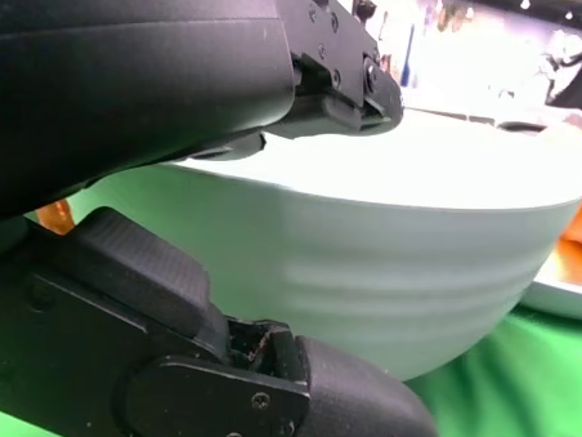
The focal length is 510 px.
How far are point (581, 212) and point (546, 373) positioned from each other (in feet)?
0.36

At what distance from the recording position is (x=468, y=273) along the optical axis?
0.14 meters

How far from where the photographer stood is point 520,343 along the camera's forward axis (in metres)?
0.25

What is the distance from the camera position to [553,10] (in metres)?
5.26

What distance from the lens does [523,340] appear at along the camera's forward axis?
255 mm

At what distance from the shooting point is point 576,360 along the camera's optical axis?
0.785ft

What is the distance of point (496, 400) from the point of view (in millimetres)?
201

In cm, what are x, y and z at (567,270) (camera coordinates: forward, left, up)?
(30.0, -16.9, -3.1)

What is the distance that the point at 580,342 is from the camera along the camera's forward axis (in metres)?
0.26

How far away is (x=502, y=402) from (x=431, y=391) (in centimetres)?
2.9

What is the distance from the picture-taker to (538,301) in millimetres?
277

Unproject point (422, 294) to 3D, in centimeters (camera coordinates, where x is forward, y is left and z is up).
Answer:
(14.4, -3.8, -2.2)

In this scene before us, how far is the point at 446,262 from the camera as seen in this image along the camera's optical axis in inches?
5.50

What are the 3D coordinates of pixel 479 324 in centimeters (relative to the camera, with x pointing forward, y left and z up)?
(16.2, -6.2, -3.5)
